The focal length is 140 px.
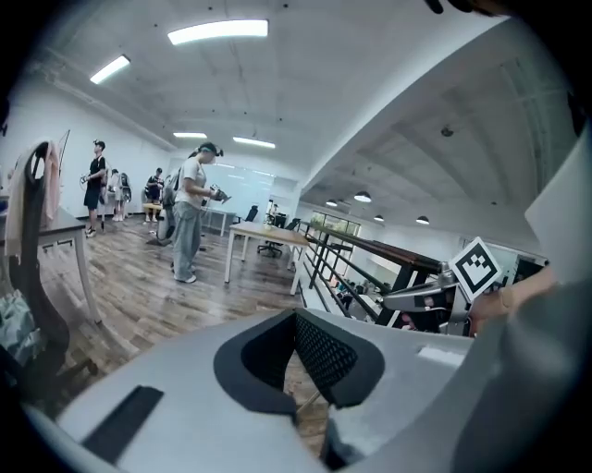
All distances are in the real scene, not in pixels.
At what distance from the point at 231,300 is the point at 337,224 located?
22.010 ft

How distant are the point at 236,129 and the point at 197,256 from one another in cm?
442.8

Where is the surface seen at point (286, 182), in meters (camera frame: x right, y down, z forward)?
(-0.327, -2.102, 5.097)

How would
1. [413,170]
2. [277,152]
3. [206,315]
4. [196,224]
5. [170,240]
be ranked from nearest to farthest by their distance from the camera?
1. [206,315]
2. [196,224]
3. [170,240]
4. [413,170]
5. [277,152]

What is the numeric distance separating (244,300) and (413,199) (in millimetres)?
7444

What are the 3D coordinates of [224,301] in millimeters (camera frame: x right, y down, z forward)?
(-768, 701, 1351)

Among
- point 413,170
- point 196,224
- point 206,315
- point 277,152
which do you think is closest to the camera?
point 206,315

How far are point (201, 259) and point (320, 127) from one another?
4.259 metres

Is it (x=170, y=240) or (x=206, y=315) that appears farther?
(x=170, y=240)

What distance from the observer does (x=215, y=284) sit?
1.606 metres

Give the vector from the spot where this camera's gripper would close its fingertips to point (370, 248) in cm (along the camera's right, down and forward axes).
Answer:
(52.2, 2.1, 79.9)

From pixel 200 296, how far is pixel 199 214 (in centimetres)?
93.4

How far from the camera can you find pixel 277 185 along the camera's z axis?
5.103 metres

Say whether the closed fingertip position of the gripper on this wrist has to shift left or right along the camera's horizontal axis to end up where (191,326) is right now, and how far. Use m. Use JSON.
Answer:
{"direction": "left", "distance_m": 0.873}

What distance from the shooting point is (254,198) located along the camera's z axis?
4725mm

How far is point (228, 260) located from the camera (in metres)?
1.659

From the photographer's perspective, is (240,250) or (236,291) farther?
(240,250)

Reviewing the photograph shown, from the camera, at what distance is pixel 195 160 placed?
1.199 metres

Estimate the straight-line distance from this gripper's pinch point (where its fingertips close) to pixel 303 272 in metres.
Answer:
2.471

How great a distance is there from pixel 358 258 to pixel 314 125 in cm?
717.0

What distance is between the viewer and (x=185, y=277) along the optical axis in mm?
1396

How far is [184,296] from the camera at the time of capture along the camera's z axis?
1.196 m

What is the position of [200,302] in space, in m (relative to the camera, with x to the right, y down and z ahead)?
(-0.971, 0.671, 1.200)

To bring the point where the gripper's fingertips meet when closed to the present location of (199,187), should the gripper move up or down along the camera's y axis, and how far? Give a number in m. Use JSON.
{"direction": "up", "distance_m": 0.566}

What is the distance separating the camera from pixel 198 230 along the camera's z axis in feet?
5.032

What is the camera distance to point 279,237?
5.519 feet
